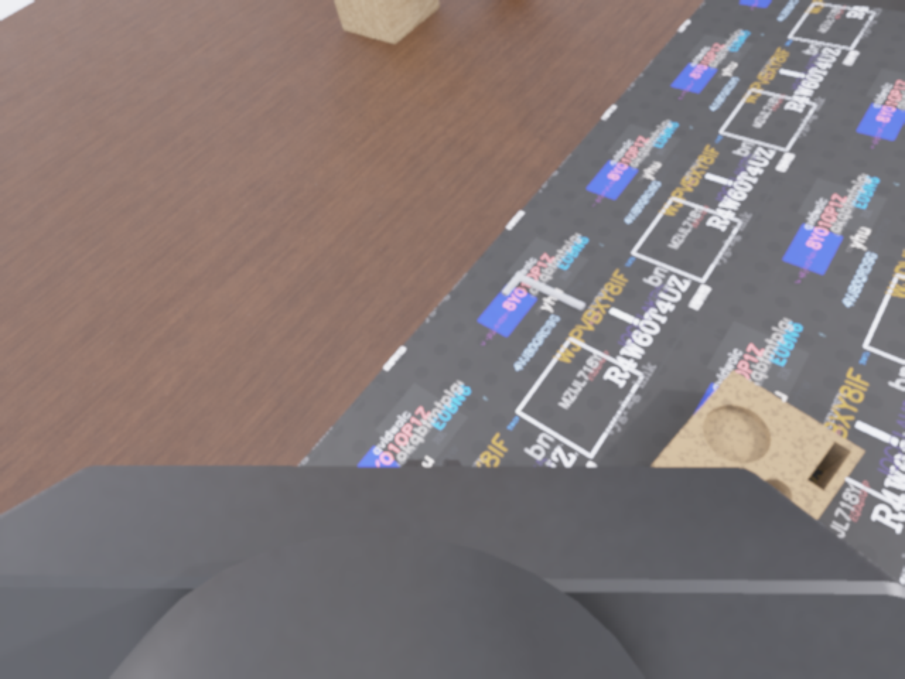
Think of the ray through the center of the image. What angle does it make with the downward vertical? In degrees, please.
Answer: 33°
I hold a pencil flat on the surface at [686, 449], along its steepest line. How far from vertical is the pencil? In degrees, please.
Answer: 90°
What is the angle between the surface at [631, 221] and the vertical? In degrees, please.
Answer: 90°
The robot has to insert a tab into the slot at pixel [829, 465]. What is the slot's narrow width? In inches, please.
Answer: 0.5 inches
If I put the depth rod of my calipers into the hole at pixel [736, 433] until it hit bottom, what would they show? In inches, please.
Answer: 0.4 inches
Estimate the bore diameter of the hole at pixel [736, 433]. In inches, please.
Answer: 1.8 inches
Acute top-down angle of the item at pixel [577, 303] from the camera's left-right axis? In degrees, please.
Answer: 38°
